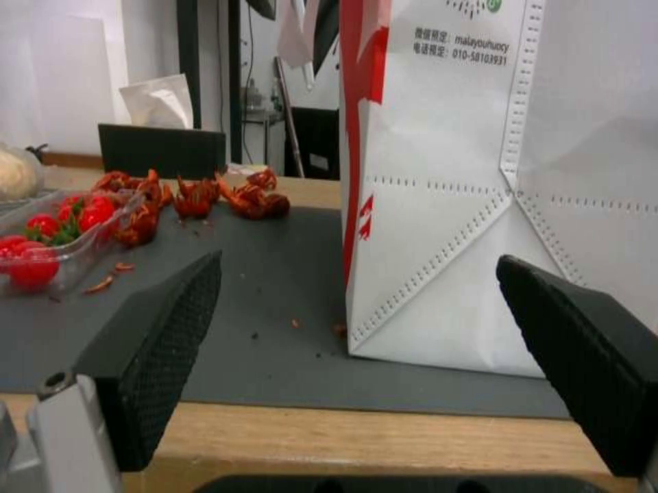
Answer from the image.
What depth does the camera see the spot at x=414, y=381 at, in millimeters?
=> 227
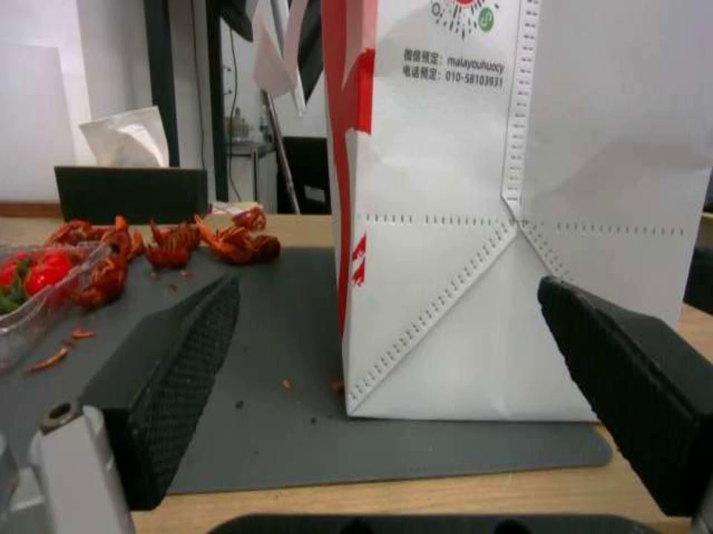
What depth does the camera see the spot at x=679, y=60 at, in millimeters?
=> 191
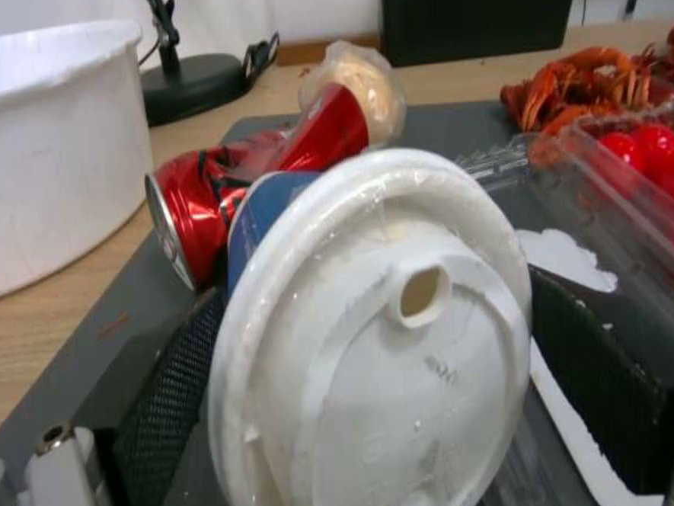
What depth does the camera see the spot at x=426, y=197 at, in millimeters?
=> 90
